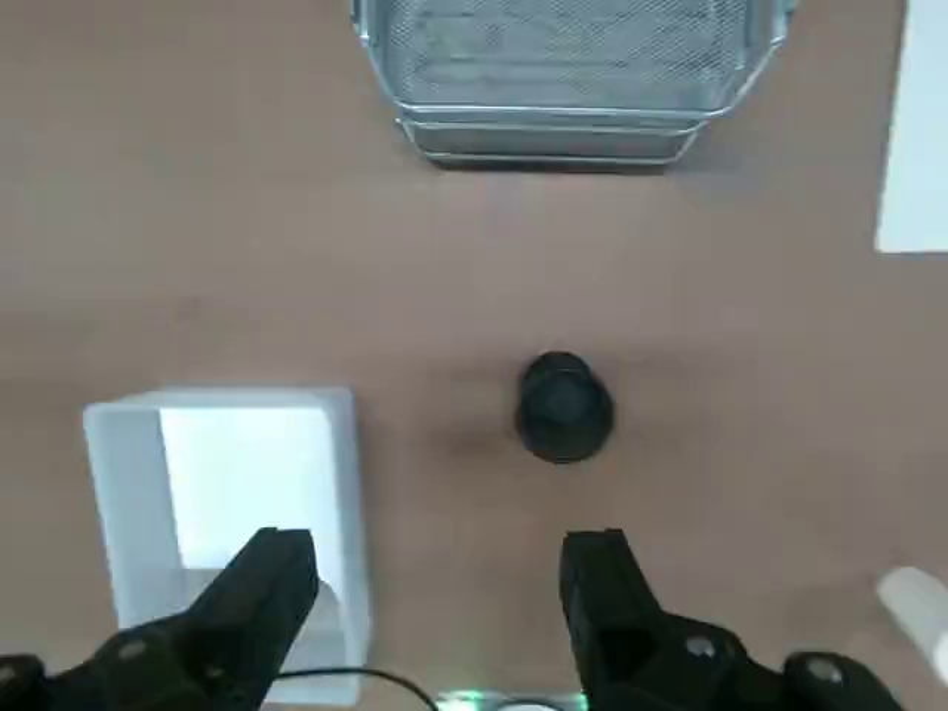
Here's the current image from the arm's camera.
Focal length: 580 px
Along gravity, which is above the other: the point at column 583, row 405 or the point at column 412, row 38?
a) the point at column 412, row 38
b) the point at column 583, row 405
a)
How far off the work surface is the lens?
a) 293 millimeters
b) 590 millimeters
b)
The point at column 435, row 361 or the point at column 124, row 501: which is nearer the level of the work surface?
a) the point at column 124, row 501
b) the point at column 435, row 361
b)
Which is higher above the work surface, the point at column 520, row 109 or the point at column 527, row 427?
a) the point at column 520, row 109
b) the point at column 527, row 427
a)
